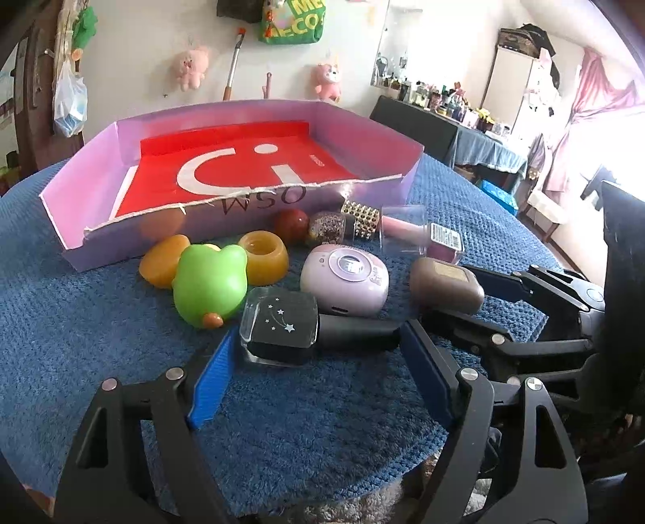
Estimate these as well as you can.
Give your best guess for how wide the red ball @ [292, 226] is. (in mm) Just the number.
25

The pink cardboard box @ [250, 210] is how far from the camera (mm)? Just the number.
159

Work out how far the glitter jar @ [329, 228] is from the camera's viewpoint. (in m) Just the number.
0.166

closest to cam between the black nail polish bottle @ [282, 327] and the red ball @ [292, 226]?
black nail polish bottle

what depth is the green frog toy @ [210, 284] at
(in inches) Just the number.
4.1

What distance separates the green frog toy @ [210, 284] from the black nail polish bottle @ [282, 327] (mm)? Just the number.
38

